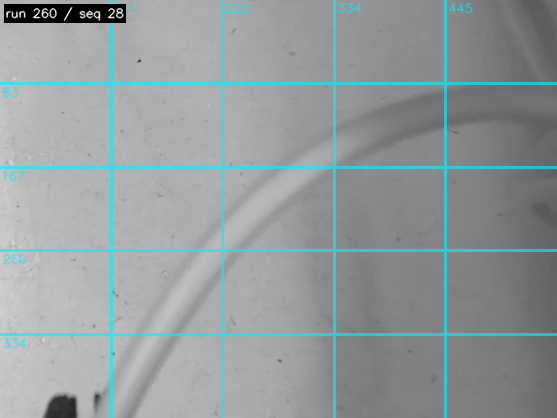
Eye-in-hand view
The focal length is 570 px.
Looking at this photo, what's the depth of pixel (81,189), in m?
0.226 meters
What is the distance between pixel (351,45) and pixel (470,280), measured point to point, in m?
0.097 meters
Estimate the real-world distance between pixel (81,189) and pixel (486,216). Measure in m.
0.160 meters
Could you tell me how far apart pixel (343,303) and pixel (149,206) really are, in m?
0.084 meters
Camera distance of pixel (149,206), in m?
0.233 meters
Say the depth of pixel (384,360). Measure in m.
0.259 meters
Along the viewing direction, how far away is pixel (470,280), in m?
0.264 meters
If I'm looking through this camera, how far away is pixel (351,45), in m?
0.245 meters
